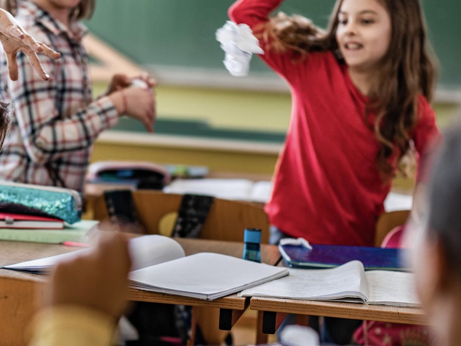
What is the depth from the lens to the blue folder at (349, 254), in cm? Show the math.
Opposite edges: (281, 255), (402, 258)
Actual size across the line of sight ≈ 26.3 cm
Size in pixels = √((402 - 281)² + (258 - 255)²) = 121 px
Focal length ≈ 890 px
Depth = focal length × actual size / size in pixels = 890 × 26.3 / 121 = 193.4 cm
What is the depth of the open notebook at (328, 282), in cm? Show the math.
Opposite edges: (239, 292), (418, 304)
Actual size across the line of sight ≈ 33.7 cm
Size in pixels = √((418 - 239)² + (304 - 292)²) = 179 px
Depth = focal length × actual size / size in pixels = 890 × 33.7 / 179 = 167.6 cm
